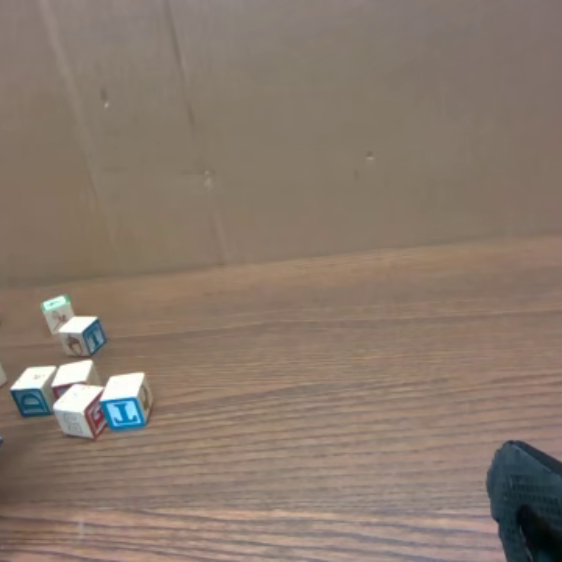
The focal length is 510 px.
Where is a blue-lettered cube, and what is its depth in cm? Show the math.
Pixel: (125, 400)
Edges: (123, 375), (129, 428)
Size in pixels = √((129 - 123)² + (428 - 375)²) = 53 px
Physical size ≈ 4.1 cm
Distance from the camera = focal length × physical size / size in pixels = 510 × 4.1 / 53 = 39.5 cm
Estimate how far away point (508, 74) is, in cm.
51.2
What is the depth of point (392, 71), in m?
0.53
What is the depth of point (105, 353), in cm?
50.7
